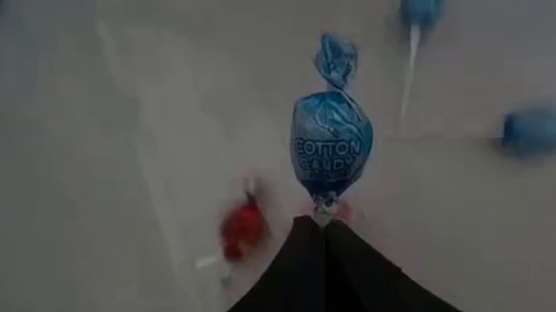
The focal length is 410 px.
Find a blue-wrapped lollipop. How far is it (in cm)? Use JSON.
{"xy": [332, 130], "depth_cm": 9.7}
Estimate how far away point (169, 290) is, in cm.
19.0
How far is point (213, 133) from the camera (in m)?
0.205
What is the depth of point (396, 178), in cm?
19.0
